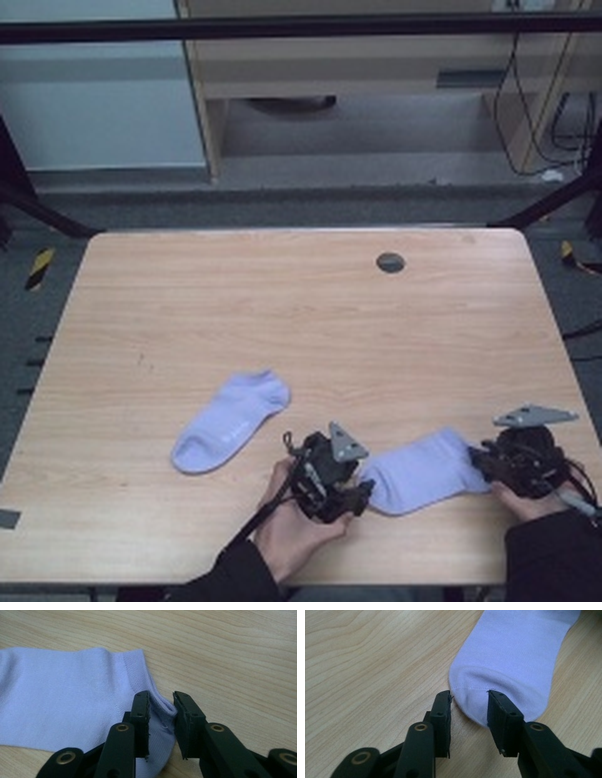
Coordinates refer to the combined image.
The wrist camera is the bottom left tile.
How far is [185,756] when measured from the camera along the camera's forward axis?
7.4cm

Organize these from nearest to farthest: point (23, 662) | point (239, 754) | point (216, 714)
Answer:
point (239, 754) → point (216, 714) → point (23, 662)

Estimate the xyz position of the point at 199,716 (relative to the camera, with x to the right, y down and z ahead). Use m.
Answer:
(0.023, 0.011, 0.070)

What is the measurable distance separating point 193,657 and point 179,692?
49mm

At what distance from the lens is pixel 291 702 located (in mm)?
110

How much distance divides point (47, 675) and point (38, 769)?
7.0cm

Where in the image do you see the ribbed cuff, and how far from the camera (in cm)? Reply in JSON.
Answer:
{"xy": [164, 711], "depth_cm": 8.9}

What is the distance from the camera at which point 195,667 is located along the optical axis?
0.12m

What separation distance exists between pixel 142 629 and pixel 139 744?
0.11m

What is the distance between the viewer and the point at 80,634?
144 millimetres

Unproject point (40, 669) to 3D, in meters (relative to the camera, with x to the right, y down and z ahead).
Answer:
(-0.090, -0.021, 0.127)

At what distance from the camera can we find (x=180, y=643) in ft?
0.44

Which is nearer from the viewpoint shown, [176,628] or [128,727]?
[128,727]

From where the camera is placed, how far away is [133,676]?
0.11 meters

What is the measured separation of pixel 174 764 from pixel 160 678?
0.208ft

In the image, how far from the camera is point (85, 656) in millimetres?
129

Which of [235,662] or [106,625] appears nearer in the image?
[235,662]

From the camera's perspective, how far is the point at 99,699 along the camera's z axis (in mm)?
115
